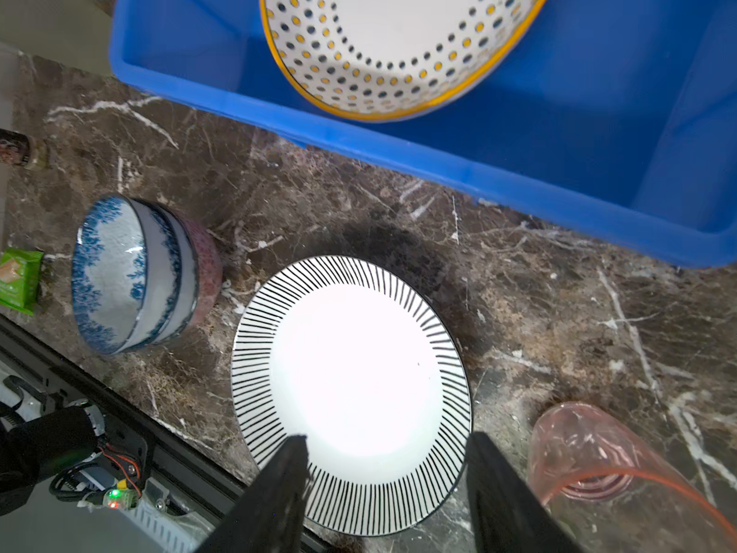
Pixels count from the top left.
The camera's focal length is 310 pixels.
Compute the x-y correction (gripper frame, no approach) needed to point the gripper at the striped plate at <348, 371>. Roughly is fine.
In the end effector's frame, pointing the fingers straight at the striped plate at <348, 371> calls for a shift of 3 centimeters left and 10 centimeters down.

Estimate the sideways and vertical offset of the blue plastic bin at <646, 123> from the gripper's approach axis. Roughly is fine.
In the gripper's frame, pointing the fingers straight at the blue plastic bin at <646, 123> calls for a shift of 16 centimeters right and 8 centimeters up.

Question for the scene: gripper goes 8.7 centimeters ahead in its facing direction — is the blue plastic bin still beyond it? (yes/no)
Yes

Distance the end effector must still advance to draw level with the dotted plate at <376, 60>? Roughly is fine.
20 centimeters in the pointing direction.

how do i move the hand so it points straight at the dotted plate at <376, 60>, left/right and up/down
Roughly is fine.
0 centimeters left and 12 centimeters up should do it.

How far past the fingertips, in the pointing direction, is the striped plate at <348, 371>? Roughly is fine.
Around 14 centimeters to go.

